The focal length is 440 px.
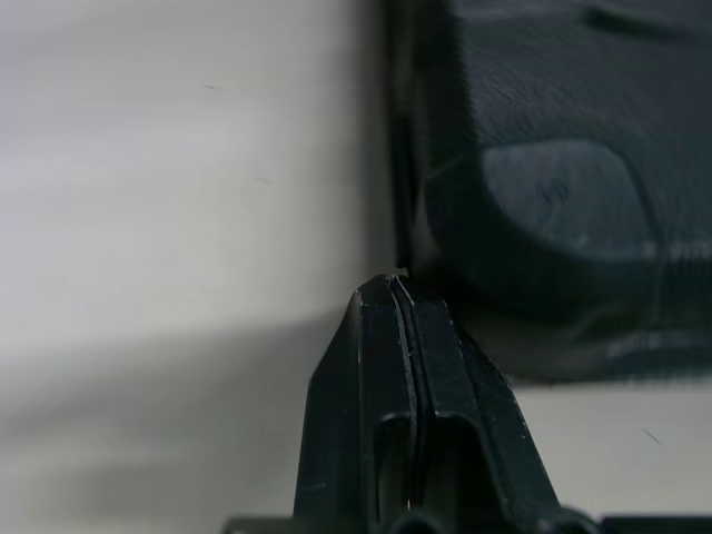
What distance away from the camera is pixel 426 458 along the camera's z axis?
62 mm

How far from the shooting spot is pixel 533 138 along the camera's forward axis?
0.074 meters

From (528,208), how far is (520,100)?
2.4 centimetres

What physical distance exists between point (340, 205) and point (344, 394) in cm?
6.9

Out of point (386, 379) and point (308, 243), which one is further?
point (308, 243)

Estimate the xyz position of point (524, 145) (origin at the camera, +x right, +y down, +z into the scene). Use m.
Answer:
(0.028, -0.020, 0.073)

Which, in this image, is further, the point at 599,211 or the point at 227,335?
the point at 227,335

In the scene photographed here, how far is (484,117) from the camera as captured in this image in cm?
7.7

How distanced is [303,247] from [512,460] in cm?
7.6

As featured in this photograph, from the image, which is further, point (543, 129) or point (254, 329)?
point (254, 329)

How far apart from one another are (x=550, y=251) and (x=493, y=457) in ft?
0.101

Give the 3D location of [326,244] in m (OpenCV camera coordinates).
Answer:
(-0.008, -0.006, 0.117)

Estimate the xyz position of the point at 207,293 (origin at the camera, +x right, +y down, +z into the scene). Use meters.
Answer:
(-0.038, 0.007, 0.113)

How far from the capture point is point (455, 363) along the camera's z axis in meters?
0.064

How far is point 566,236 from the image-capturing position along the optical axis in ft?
0.217

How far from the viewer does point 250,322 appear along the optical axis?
109 millimetres

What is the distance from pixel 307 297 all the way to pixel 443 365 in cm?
5.4

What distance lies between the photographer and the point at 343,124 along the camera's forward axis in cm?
13.4

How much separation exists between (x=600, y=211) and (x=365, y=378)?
4.5cm

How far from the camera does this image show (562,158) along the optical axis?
0.072 meters

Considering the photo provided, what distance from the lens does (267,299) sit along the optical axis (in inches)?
4.38
